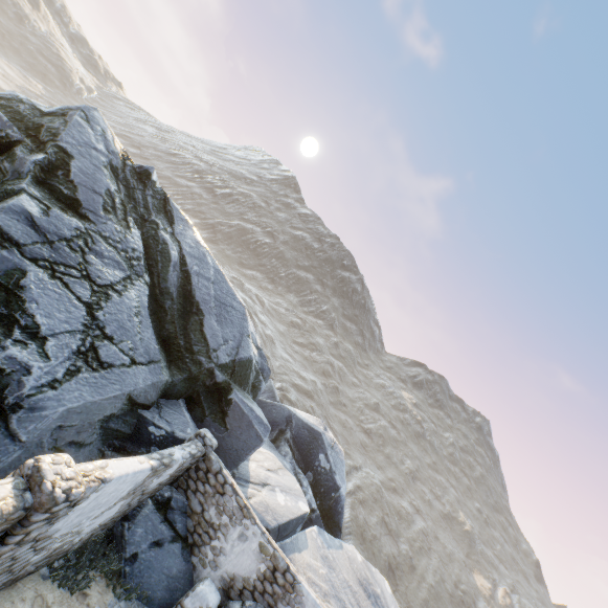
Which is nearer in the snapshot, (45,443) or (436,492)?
(45,443)

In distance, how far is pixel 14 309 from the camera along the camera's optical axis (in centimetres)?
755

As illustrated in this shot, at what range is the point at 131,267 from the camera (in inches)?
428

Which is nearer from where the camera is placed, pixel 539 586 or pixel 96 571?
pixel 96 571

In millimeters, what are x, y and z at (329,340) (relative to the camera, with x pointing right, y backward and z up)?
(5473, -75397, -8270)

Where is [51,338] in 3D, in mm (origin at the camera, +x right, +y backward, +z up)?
(-5880, -7599, -806)

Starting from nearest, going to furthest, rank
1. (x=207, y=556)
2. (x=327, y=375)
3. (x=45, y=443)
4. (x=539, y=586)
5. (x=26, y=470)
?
(x=26, y=470) < (x=45, y=443) < (x=207, y=556) < (x=327, y=375) < (x=539, y=586)

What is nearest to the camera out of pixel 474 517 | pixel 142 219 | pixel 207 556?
pixel 207 556

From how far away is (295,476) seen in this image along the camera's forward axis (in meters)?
16.6

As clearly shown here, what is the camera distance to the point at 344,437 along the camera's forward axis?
4670 cm

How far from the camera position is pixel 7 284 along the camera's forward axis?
7.61m

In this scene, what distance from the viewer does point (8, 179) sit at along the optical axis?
9.59m

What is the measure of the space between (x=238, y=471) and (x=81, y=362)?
7.57 m

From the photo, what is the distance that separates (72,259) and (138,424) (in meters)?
5.31

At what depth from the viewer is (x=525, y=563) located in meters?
73.8

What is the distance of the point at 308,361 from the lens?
57717 mm

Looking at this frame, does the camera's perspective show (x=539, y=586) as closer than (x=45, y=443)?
No

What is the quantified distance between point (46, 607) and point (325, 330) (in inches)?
2928

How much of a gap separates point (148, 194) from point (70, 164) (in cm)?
313

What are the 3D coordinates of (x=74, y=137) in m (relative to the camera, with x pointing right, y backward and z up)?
(-7.82, -11.20, 5.66)

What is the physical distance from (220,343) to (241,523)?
244 inches

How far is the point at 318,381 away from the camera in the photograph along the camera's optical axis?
2121 inches

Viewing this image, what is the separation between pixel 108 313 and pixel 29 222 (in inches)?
118
